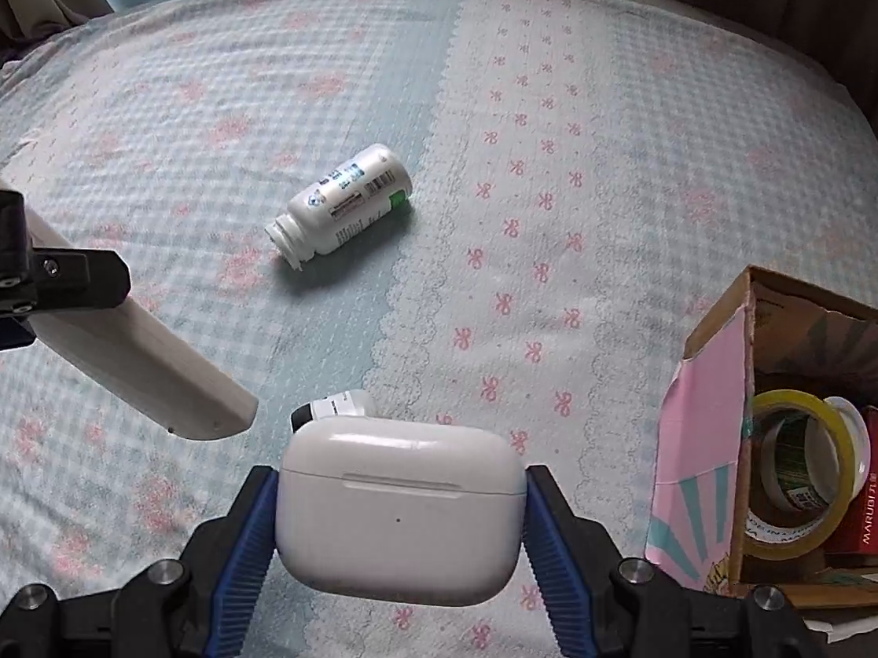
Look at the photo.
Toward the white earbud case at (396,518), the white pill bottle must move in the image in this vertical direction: down.
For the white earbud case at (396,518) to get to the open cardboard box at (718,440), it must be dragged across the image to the right.
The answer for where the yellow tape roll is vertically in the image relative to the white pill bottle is down.
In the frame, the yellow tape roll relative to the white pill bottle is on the right.
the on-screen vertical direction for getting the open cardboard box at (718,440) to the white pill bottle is up
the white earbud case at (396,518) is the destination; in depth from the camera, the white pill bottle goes closer
